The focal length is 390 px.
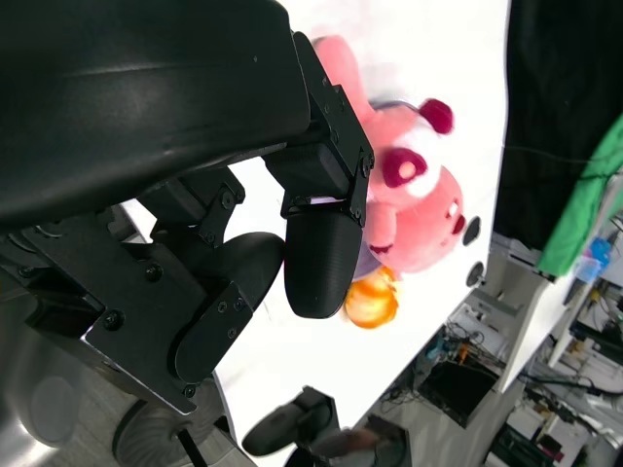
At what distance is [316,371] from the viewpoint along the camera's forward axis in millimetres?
504

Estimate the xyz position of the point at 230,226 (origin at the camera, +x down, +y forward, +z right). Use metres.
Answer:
(-0.006, 0.328, -0.074)

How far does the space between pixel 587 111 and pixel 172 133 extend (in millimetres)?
881

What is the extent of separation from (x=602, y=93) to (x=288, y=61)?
2.746 feet

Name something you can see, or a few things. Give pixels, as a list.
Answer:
- doll [419,204]

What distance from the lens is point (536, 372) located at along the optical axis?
6.639ft

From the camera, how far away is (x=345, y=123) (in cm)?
12.6

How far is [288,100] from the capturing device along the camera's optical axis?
84 millimetres

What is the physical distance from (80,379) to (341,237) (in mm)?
344

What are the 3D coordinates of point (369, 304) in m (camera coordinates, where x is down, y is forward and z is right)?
(0.083, 0.455, 0.062)

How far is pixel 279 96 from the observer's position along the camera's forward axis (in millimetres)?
81

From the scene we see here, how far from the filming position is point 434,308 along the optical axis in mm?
704

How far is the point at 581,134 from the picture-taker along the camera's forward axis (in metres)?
0.754

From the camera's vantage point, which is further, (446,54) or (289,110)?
(446,54)

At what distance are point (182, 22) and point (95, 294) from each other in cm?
5.1

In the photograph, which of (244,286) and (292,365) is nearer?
(244,286)

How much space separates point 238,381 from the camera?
40.5cm

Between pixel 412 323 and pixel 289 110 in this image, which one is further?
pixel 412 323
